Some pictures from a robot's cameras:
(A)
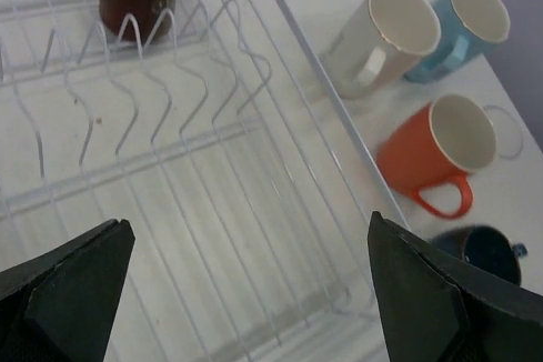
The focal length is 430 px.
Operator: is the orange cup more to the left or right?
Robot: right
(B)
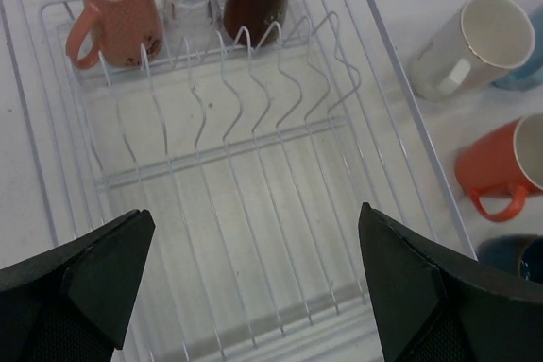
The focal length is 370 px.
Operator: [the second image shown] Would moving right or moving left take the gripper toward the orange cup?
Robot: right
